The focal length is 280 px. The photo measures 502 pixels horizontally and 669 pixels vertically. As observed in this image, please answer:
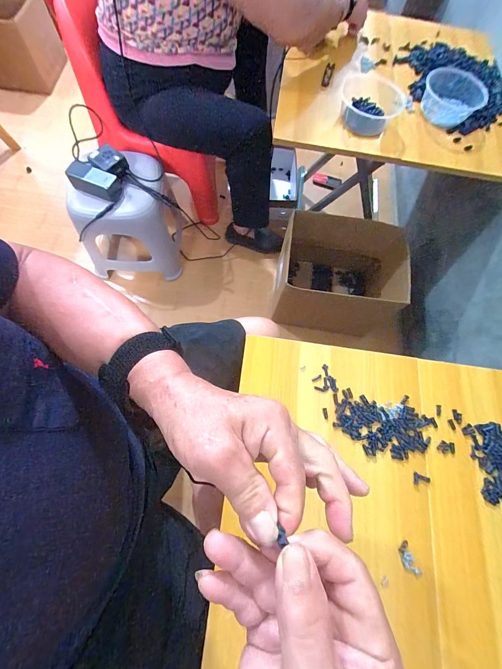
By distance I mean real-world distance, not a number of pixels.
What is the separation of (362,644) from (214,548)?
0.276 ft

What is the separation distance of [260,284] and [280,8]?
2.414 ft

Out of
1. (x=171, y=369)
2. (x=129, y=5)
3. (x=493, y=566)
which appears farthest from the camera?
(x=129, y=5)

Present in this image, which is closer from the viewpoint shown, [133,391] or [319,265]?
[133,391]

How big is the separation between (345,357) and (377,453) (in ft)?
0.502

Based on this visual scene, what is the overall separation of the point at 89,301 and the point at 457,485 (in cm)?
53.6

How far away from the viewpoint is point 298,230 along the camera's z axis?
3.205ft

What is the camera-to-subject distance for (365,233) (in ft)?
3.132

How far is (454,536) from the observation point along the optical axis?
0.389 m

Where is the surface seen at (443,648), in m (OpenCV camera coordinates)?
(0.240, 0.392, 0.353)

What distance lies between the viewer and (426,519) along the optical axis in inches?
15.59

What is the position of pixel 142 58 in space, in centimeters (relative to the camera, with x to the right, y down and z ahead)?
(-28.6, -73.0, 74.9)

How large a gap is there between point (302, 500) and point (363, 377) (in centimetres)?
33.2

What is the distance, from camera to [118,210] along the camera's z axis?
82.0 centimetres

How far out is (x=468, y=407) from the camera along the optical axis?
0.456 m

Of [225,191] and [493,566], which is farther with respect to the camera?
[225,191]

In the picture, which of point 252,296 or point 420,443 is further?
point 252,296

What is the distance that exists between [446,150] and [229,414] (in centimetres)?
81.4

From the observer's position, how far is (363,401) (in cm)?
45.0

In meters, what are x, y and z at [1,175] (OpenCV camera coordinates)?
(-1.098, -0.700, 1.247)

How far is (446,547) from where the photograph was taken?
38.4cm

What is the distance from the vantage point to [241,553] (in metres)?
0.167

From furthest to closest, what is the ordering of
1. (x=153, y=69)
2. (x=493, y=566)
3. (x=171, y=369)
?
(x=153, y=69)
(x=493, y=566)
(x=171, y=369)
